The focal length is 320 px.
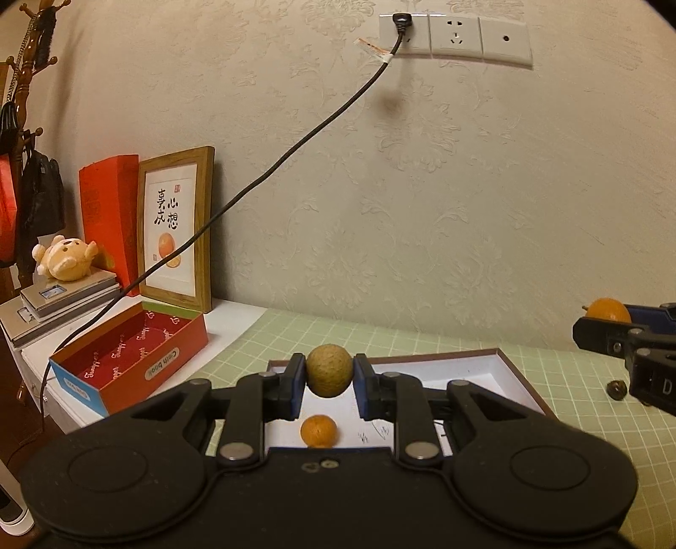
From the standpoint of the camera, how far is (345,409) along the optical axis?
37.6 centimetres

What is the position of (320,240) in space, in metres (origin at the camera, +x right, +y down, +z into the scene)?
(-0.021, -0.088, 0.587)

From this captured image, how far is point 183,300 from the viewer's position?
0.65 m

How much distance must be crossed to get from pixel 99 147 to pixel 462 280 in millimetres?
1102

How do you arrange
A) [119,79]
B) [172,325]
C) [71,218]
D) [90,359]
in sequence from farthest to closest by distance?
[71,218] > [119,79] > [172,325] > [90,359]

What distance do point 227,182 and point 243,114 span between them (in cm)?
15.0

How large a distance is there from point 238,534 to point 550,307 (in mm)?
597

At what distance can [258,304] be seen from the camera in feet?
2.27

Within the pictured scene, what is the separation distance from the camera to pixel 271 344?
514 millimetres

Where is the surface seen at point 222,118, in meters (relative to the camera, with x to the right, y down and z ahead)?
(-0.232, -0.357, 0.569)

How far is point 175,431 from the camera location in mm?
64

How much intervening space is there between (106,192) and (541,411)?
976 mm

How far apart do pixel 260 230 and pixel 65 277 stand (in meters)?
0.55

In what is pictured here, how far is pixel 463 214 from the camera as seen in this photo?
0.48m

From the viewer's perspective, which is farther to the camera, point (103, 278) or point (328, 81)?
point (103, 278)

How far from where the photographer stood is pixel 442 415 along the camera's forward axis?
0.10 meters

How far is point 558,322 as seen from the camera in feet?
1.55

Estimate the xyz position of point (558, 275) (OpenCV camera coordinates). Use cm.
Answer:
(40.0, -2.1, 44.8)

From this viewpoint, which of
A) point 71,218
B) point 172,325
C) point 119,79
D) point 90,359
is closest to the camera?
point 90,359

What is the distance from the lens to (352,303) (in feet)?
1.99

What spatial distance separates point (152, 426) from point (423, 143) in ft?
1.71

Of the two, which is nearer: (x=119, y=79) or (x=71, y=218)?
(x=119, y=79)

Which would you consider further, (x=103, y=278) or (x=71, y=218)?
(x=71, y=218)
